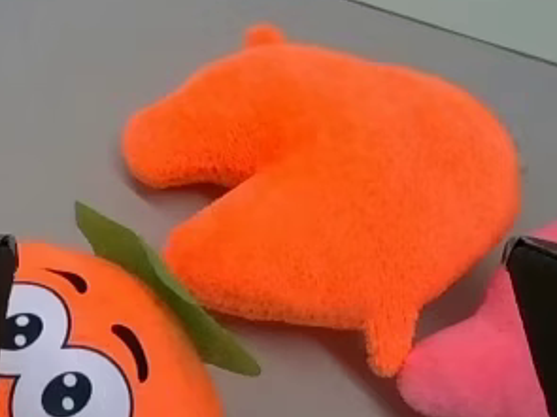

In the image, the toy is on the right.
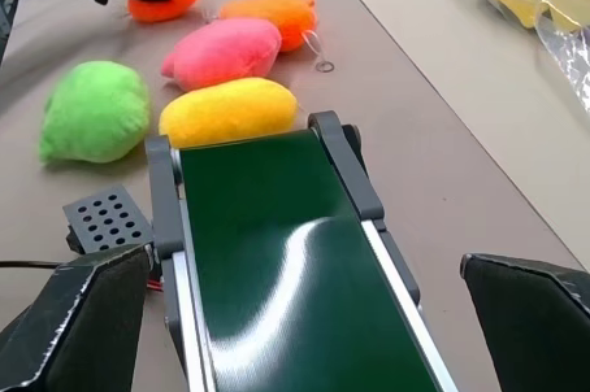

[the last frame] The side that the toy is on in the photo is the left.
